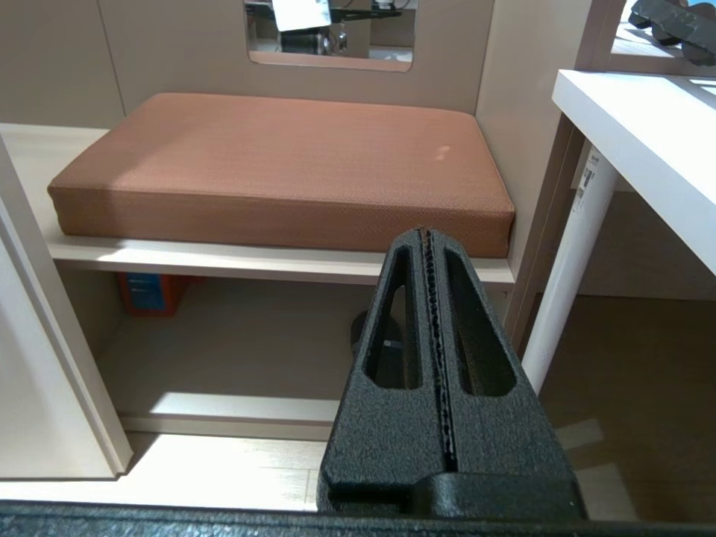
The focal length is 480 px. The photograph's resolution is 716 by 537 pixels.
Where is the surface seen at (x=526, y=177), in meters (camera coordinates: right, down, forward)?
(0.231, -0.125, 0.653)

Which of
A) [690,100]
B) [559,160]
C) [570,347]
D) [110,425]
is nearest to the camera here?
[690,100]

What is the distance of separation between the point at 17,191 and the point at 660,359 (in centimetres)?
128.4

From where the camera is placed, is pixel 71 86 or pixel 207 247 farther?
pixel 71 86

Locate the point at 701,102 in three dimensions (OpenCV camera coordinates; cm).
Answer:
(32.4, -15.6, 43.9)

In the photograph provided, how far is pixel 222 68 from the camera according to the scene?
3.346 feet

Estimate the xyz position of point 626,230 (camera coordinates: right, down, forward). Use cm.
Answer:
(66.7, -9.5, 117.2)

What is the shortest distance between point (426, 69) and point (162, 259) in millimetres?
649

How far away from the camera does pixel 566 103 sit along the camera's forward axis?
49.9 centimetres

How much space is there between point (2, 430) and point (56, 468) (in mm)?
117

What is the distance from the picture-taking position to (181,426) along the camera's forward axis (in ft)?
3.04

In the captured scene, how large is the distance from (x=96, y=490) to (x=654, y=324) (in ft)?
4.24

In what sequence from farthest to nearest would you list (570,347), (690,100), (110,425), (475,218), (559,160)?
(570,347), (110,425), (475,218), (559,160), (690,100)

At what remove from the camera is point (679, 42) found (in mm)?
529

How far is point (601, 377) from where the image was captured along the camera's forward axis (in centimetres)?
106.8

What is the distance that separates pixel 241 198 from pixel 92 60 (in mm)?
590

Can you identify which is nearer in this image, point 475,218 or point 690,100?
point 690,100

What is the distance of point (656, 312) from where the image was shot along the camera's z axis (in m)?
1.24

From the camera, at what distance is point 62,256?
0.69 metres

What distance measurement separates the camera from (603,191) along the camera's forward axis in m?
0.50

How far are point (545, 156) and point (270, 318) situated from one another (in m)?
0.72

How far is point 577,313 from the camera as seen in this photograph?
1222 mm
